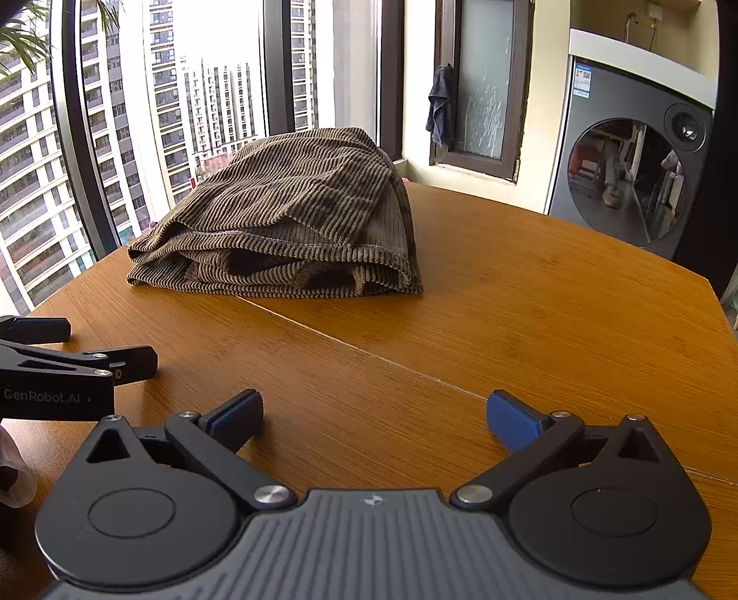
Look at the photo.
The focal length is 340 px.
1. Is the dark cloth seen at 441,106 or the surface at 632,169 the nearer one? Reply in plain English.
Should be the surface at 632,169.
2. Can you tell me whether the table seen at 531,296 or the front-loading washing machine seen at 637,176 is closer to the camera? Reply in plain English.
It looks like the table is nearer.
3. Is the camera closer to the surface at 115,207 than to the surface at 257,447?
no
4. how about the surface at 229,173, is it farther than 41 centimeters from the camera
no
5. Please determine how far apart the dark cloth seen at 441,106 and the table seen at 531,296 are. Reply in plain English.
Estimated: 154.1 centimeters.
6. Find the distance between the surface at 395,255 and the camera. Reply in plain English.
Somewhere near 19.1 centimeters.
7. Judging from the image, how far is the front-loading washing machine seen at 637,176 from the surface at 257,447? Reply in plain English.
Around 154.1 centimeters.
8. Give me the depth of the surface at 160,290. Reply in plain English.
The depth is 22.4 centimeters.
